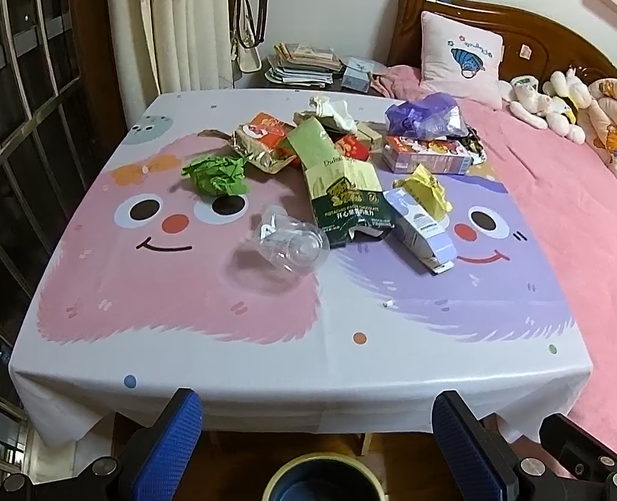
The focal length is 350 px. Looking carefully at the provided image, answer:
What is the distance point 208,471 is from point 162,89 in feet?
3.235

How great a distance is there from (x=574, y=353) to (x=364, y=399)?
25.3 centimetres

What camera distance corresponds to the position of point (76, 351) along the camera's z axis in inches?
9.87

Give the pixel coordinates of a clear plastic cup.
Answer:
(292, 246)

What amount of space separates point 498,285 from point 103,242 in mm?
441

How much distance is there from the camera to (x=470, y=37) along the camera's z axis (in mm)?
1217

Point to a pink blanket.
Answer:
(613, 235)

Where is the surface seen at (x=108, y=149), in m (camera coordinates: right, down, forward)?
(-0.581, -0.318, 0.885)

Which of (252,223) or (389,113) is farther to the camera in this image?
(389,113)

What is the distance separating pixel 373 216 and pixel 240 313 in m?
0.177

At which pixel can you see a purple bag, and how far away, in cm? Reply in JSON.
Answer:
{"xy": [423, 116], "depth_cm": 50.9}

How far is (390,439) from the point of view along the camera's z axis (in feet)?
2.774

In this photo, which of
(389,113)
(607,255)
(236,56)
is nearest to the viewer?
(389,113)

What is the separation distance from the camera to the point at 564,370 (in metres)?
0.277

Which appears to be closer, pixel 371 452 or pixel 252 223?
pixel 252 223

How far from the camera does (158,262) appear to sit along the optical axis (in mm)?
330

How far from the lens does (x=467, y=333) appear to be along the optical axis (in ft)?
0.979

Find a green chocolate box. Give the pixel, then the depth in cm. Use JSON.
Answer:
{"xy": [341, 190], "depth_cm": 38.5}

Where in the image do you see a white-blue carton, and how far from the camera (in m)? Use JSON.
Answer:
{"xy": [420, 229], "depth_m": 0.367}

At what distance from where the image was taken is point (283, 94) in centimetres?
67.9

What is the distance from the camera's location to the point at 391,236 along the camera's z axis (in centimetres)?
38.0

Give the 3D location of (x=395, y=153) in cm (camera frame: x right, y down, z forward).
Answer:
(12.7, -14.6, 49.7)

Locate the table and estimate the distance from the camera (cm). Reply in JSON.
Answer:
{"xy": [199, 366], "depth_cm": 25.6}
